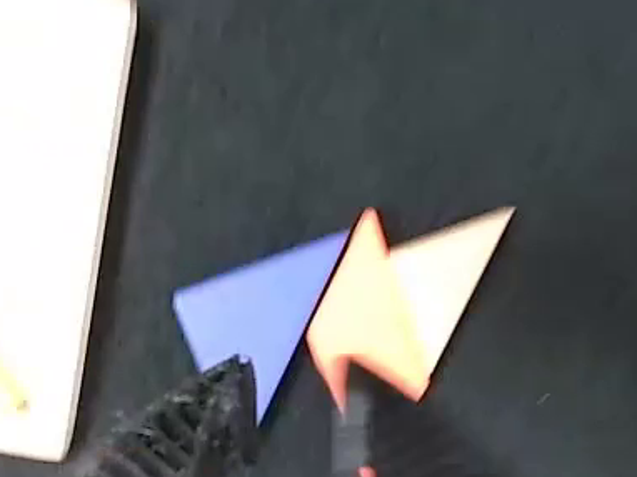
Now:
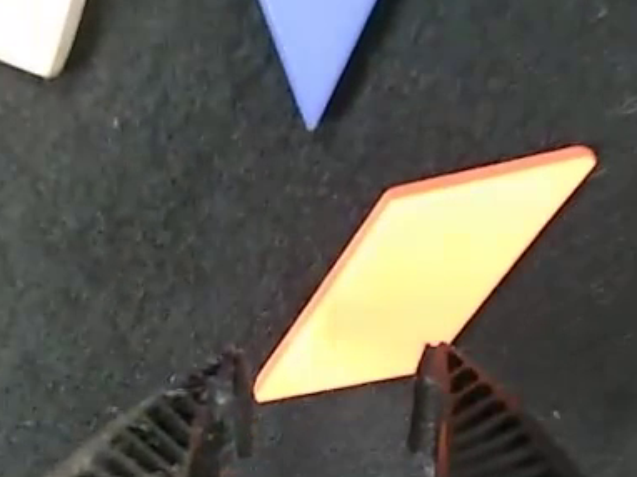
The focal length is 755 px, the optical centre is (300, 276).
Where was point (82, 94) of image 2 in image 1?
[82, 456]
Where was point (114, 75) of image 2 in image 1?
[99, 440]
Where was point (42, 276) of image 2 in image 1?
out of view
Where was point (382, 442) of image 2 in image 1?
out of view
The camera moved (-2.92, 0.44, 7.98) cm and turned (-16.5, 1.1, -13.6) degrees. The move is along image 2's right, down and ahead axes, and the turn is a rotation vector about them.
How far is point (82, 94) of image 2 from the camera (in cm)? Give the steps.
Match in image 1: (82, 456)
Lens distortion: small
With the camera's turn undone = (82, 456) rotated by (16.5, -1.1, 13.6) degrees = (60, 181)
Parallax in y = 181 - 94 = 87 px
Pixels from centre = 181 - 276 = -95 px
Depth = (focal length · move down - pixels from centre · move ahead) / parallax = (755 · 0.44 - (-95) · 7.98) / 87 = (332.2 - (-758.1)) / 87 = 1090.3 / 87 = 12.5 cm
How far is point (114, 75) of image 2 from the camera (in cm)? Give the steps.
Match in image 1: (99, 440)
Lens distortion: small
With the camera's turn undone = (99, 440) rotated by (16.5, -1.1, 13.6) degrees = (79, 169)
Parallax in y = 169 - 75 = 94 px
Pixels from centre = 169 - 276 = -107 px
Depth = (focal length · move down - pixels from centre · move ahead) / parallax = (755 · 0.44 - (-107) · 7.98) / 94 = (332.2 - (-853.86)) / 94 = 1186.06 / 94 = 12.6 cm
